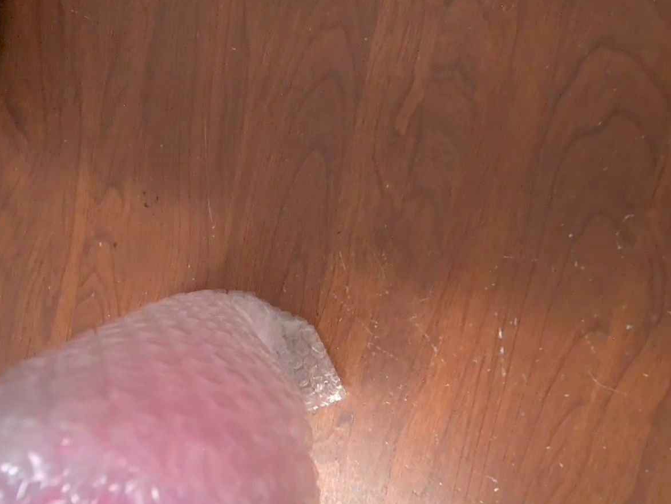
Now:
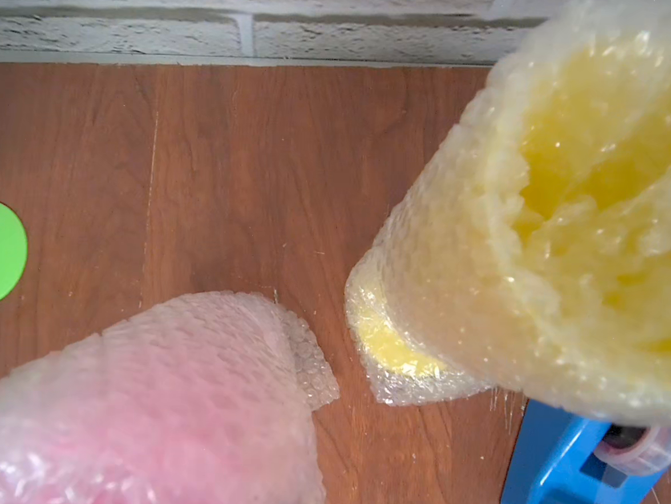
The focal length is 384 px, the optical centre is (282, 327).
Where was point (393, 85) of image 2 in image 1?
out of view
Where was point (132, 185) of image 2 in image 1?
out of view
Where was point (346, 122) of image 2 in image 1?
out of view
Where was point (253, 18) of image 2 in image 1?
out of view
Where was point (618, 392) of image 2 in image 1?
moved
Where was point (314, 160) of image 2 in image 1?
out of view
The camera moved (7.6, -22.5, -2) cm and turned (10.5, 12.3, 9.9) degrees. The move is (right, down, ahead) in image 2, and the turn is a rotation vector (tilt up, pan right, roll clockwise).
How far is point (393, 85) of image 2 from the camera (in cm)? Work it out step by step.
In image 1: out of view, so can't triangulate
Depth ≈ 28.1 cm
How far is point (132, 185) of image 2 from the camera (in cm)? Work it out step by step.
In image 1: out of view, so can't triangulate
Depth ≈ 28.0 cm
